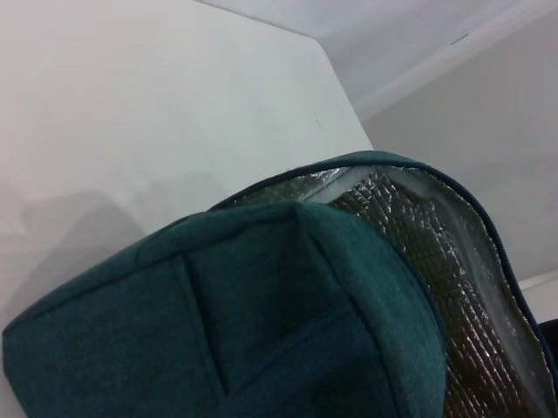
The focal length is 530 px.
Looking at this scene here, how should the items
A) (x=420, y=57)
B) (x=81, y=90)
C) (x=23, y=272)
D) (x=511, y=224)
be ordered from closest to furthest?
(x=23, y=272) < (x=81, y=90) < (x=420, y=57) < (x=511, y=224)

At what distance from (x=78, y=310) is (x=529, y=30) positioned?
1.351 metres

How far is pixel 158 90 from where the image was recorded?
1.426ft

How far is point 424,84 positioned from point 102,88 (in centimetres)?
116.4

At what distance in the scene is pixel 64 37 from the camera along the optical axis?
1.219 feet

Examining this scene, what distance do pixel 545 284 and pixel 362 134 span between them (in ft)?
2.816

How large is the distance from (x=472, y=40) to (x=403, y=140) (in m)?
0.338

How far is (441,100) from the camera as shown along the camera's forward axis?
1.398 meters

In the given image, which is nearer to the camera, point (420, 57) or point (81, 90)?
point (81, 90)

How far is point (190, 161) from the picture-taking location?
431mm

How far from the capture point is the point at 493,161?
1374mm

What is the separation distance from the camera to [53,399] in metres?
0.227

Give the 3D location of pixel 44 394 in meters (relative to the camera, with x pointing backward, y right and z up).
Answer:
(-0.228, -0.097, -0.078)

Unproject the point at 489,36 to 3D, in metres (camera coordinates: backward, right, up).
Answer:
(-1.222, 0.492, 0.401)

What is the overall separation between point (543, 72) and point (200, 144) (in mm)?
1129

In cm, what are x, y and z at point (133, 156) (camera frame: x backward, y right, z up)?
(-38.0, -9.9, 3.9)

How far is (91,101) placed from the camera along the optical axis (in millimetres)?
368

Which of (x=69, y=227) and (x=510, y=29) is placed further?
(x=510, y=29)

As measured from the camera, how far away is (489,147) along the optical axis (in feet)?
4.495

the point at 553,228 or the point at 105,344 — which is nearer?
the point at 105,344

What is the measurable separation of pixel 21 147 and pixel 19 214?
4.3 cm

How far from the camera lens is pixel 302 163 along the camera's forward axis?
598 mm

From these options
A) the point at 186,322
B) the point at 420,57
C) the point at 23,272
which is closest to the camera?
the point at 186,322
